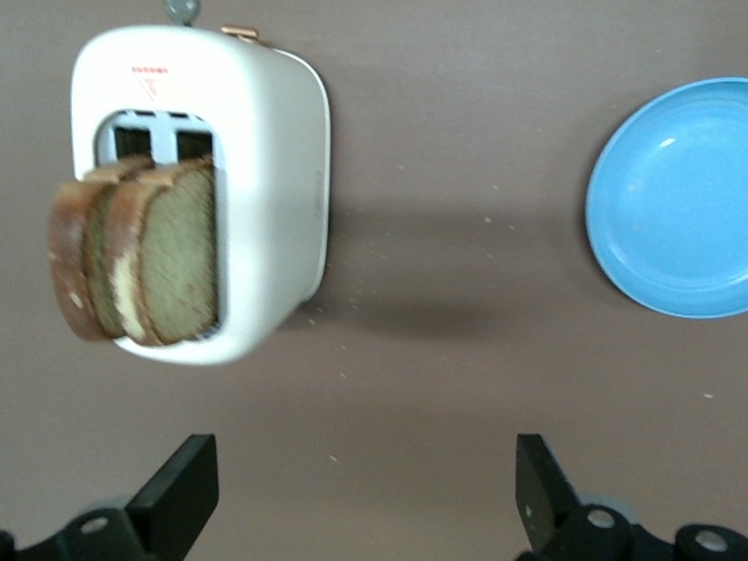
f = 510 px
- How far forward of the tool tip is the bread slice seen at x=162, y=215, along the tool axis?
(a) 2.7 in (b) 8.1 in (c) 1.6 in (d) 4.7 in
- d
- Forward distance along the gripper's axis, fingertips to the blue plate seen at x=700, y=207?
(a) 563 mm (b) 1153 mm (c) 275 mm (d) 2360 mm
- c
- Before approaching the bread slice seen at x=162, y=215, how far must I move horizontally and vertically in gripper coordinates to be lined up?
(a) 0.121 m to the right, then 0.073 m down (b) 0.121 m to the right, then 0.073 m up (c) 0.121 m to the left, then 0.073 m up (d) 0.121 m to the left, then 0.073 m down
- c
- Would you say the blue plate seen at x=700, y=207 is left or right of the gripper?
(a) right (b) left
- a
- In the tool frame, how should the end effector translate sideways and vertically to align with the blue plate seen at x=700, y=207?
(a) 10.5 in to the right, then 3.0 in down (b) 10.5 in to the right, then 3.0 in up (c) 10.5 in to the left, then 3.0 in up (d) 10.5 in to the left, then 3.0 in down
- b
